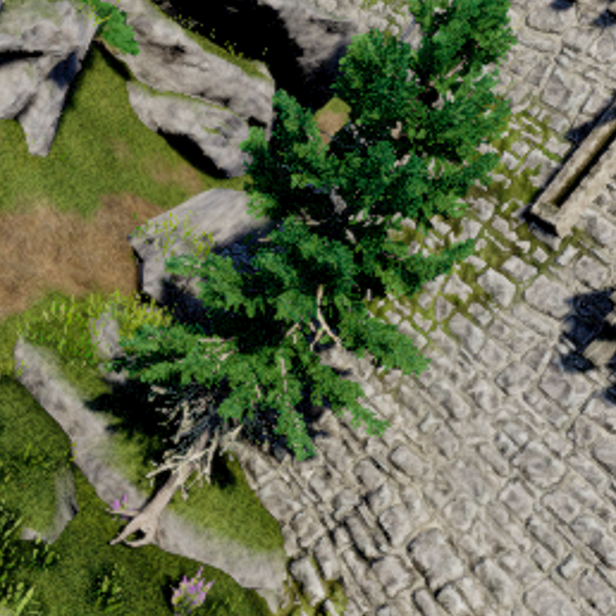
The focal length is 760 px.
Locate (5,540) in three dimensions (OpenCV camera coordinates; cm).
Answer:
(-454, 349, 1057)

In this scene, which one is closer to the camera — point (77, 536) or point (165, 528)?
point (77, 536)

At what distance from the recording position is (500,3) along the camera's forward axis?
460 inches

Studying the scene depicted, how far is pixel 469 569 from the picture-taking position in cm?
1267

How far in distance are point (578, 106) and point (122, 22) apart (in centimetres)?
1417

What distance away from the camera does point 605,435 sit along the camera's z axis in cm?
1210

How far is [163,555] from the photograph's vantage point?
12.9 metres

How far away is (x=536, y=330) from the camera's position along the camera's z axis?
13.4 m

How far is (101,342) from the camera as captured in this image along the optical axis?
51.9 ft

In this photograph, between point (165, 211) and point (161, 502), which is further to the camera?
point (165, 211)

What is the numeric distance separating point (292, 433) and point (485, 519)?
14.1 ft

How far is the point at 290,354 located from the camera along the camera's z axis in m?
12.0

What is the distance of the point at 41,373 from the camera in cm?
1472

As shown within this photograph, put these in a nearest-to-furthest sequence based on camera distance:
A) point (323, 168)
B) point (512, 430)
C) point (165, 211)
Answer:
point (323, 168) → point (512, 430) → point (165, 211)

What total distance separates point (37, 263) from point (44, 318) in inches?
58.9

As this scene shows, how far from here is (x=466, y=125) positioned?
1146 cm

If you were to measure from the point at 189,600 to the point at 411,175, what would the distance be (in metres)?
6.95

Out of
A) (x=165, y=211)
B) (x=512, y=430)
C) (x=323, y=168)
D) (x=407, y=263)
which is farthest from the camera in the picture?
(x=165, y=211)

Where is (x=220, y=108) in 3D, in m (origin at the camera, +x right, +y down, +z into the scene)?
(-2.74, -5.61, 23.91)

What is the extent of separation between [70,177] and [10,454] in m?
8.98

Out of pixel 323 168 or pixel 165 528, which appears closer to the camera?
pixel 323 168

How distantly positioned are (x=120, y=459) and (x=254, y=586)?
135 inches

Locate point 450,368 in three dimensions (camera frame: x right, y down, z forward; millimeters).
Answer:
(2464, 1214, 14146)
